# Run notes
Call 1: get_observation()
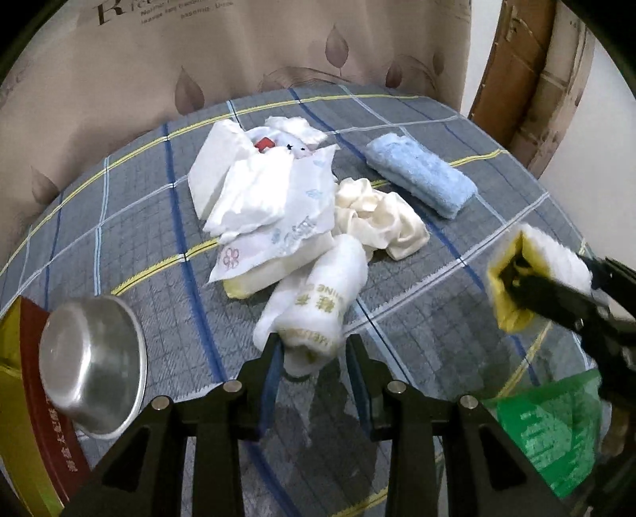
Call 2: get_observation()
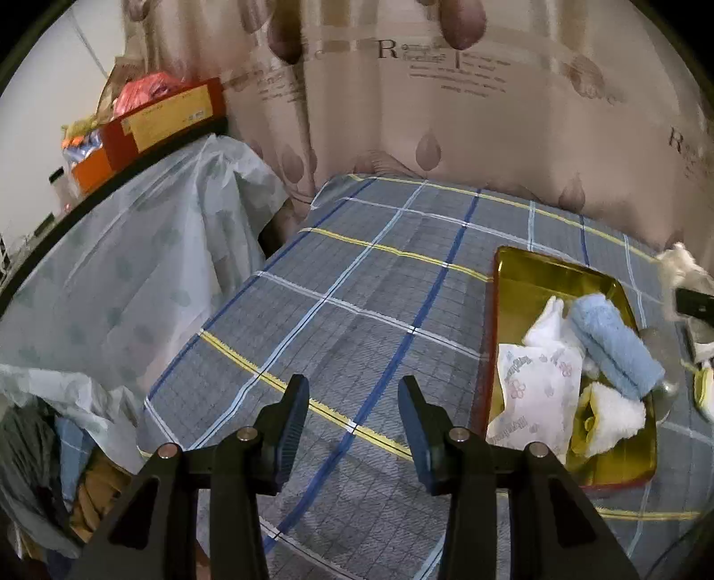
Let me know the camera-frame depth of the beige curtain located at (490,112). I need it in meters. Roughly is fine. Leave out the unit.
0.33
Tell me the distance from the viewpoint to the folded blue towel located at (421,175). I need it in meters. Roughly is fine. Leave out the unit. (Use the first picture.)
0.19
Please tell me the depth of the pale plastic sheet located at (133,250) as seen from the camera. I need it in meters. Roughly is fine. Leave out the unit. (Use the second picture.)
0.49
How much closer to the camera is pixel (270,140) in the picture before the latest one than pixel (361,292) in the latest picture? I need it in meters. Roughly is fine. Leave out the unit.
0.10
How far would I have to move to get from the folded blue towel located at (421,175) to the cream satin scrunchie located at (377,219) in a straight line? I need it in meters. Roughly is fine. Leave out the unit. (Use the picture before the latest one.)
0.08
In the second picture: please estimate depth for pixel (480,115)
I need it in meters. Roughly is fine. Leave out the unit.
0.34
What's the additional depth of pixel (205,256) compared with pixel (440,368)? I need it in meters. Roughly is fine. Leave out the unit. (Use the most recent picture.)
0.39
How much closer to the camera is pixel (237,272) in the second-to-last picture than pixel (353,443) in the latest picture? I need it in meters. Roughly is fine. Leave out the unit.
0.07
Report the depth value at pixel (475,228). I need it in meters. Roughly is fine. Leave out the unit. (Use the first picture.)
0.21
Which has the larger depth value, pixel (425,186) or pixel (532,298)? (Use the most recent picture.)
pixel (425,186)
